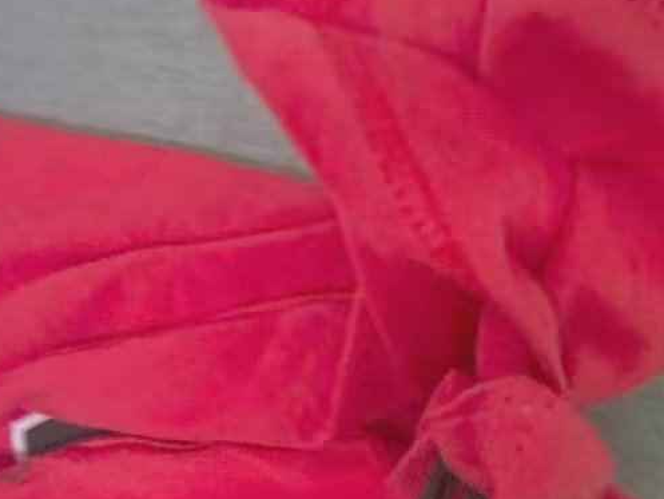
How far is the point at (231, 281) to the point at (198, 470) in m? 0.048 m.
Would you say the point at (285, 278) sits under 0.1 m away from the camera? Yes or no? No.
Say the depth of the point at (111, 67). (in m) 0.201 m.
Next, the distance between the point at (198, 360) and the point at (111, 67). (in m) 0.082 m.
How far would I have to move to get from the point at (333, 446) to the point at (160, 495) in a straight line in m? 0.049 m.
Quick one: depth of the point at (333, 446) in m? 0.156 m.
